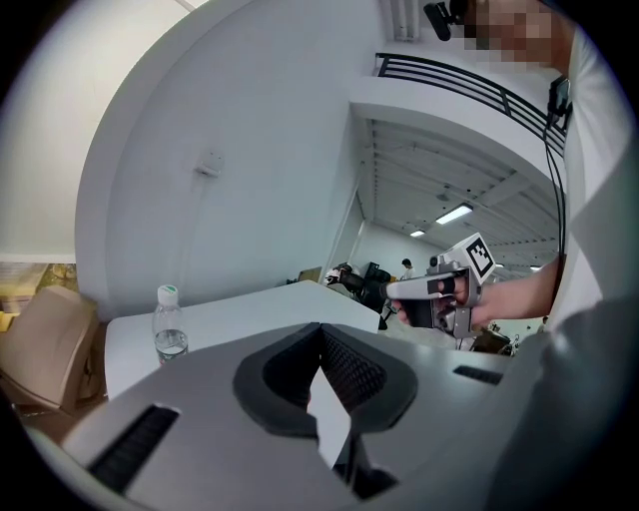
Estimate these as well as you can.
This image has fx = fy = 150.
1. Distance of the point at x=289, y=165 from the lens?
74.9 cm
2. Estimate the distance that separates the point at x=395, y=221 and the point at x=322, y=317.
509.1 cm
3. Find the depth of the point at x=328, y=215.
159.2 cm
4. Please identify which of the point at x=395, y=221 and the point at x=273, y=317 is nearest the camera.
the point at x=273, y=317
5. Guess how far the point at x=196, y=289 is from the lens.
50.5 cm
